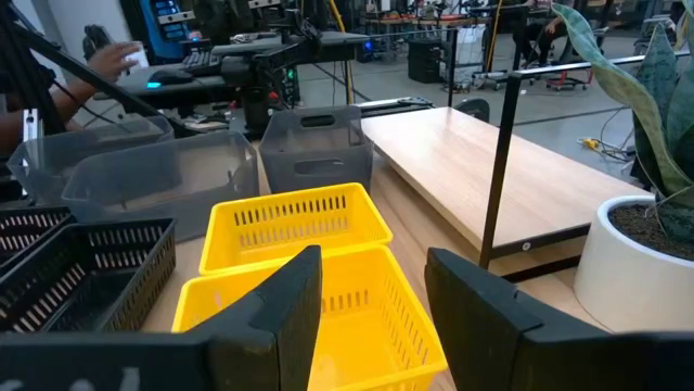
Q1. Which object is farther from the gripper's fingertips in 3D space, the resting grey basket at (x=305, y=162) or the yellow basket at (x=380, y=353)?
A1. the resting grey basket

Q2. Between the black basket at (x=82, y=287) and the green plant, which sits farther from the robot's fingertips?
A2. the black basket

